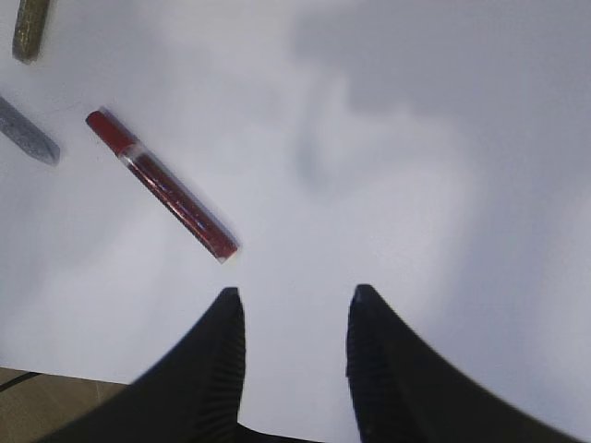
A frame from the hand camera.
The distance from the camera to the gold pen at x=30, y=29 is 11.8 inches.
In this photo, of the red pen at x=162, y=184 and the spot at x=494, y=149, the more distant one is the red pen at x=162, y=184.
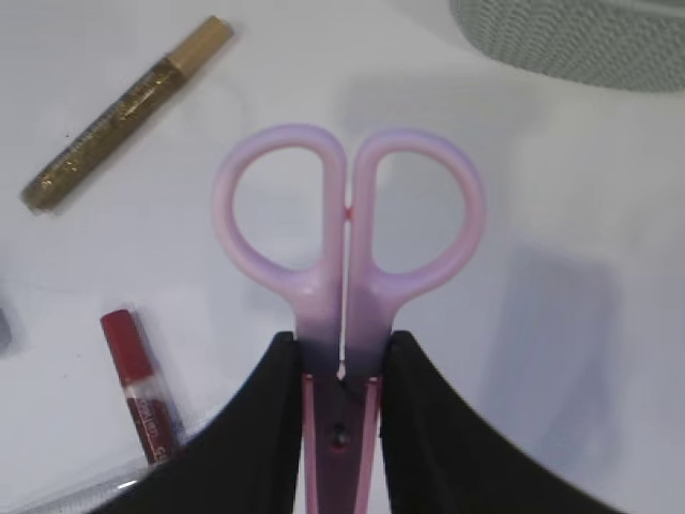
The distance from the camera to the spot at x=450, y=374 is 9.0 inches.
In this photo, of the spot at x=434, y=404 and the spot at x=109, y=456, the more distant one is the spot at x=109, y=456.
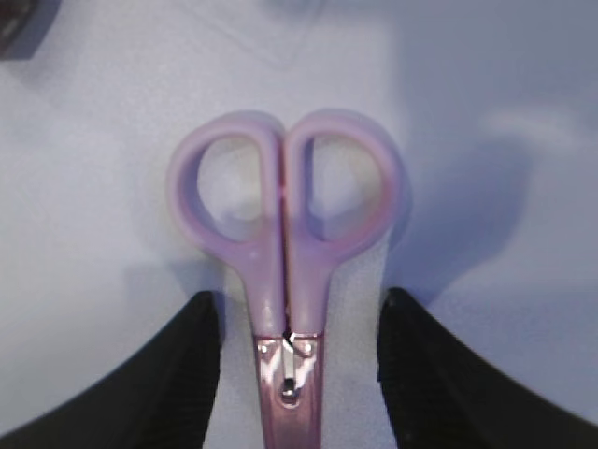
The distance from the camera to the pink scissors at x=285, y=234 is 4.3 inches.
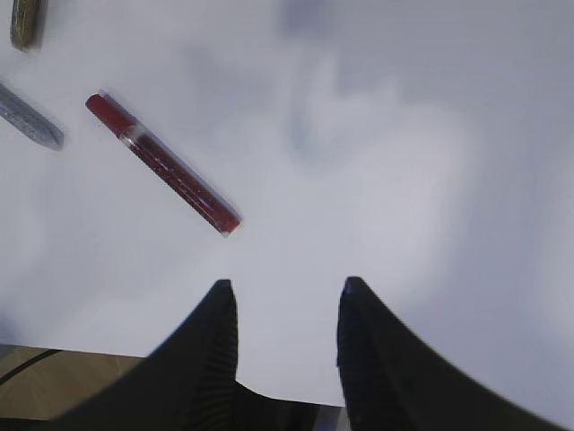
The distance from the camera to the silver glue pen at x=28, y=121 is 12.6 inches.
